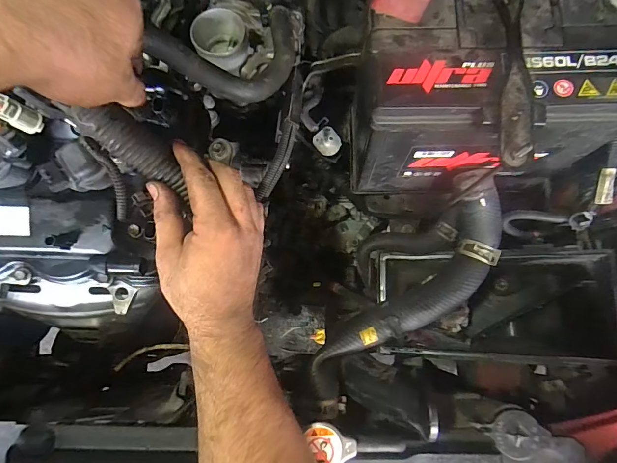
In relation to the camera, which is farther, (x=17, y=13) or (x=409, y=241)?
(x=409, y=241)

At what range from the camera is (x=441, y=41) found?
0.964 ft

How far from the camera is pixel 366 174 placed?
41.1 centimetres

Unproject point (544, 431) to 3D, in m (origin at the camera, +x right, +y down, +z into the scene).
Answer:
(0.210, 0.178, 0.306)

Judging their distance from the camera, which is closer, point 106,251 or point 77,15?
point 77,15

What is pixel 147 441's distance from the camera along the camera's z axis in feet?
1.10

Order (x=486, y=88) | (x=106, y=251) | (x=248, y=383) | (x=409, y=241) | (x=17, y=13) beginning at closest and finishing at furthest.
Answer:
(x=17, y=13) → (x=248, y=383) → (x=486, y=88) → (x=106, y=251) → (x=409, y=241)

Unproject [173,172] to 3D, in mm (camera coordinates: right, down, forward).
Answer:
(-102, -44, 275)

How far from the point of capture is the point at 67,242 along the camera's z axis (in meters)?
0.33

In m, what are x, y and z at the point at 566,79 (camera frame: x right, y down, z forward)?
(0.207, -0.122, 0.282)

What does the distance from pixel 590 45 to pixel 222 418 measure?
40.9 centimetres

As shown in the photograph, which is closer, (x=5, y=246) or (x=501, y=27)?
(x=501, y=27)

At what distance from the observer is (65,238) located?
1.074ft

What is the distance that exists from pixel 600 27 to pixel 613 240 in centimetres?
38.7

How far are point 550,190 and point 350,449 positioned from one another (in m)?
0.39

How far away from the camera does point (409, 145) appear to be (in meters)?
0.34

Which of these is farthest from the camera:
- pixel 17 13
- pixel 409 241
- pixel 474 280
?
pixel 409 241

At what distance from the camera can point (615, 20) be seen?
293 millimetres

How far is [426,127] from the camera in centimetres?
30.5

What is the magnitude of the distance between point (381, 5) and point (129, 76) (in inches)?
7.50

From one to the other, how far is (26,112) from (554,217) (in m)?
0.50

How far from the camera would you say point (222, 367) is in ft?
0.84

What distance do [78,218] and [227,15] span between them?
267mm
